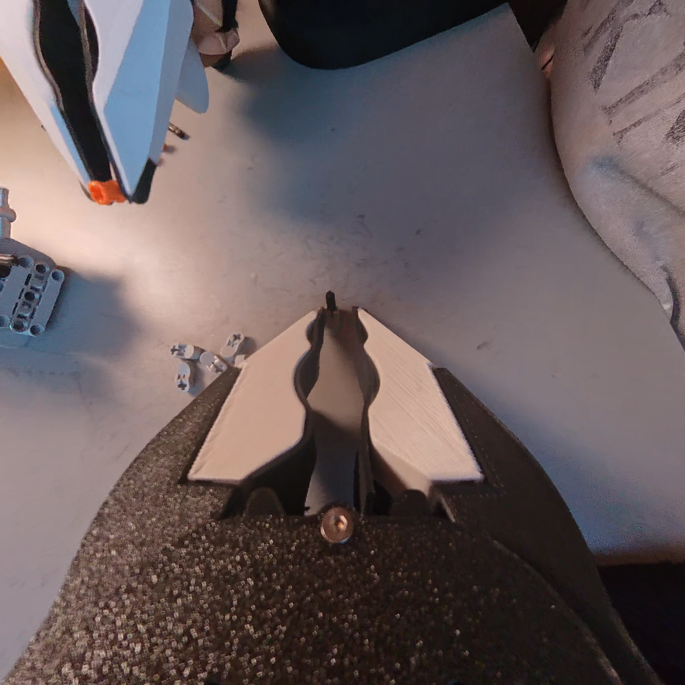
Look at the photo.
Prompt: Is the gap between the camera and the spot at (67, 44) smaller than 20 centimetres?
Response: yep

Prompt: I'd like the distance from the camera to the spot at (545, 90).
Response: I'd estimate 18 centimetres.

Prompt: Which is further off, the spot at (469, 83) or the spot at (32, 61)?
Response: That's the spot at (469, 83).

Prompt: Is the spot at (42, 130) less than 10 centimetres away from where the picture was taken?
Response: nope

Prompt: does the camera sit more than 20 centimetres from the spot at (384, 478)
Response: nope

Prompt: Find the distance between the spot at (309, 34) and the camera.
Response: Looks like 18 centimetres.

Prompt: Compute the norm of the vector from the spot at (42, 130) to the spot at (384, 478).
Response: The distance is about 31 centimetres.

